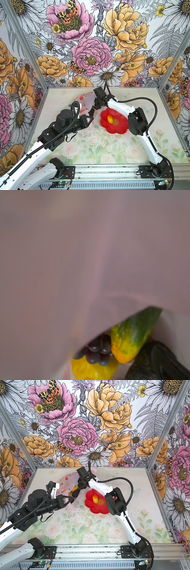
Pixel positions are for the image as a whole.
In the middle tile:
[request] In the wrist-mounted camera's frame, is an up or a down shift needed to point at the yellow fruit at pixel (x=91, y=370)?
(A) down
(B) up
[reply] (A)
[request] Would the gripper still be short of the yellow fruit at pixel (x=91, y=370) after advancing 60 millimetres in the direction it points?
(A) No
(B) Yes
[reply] (A)
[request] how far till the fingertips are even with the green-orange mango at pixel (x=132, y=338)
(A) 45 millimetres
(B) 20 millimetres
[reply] (B)
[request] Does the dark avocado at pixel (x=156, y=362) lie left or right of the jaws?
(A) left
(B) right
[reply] (B)
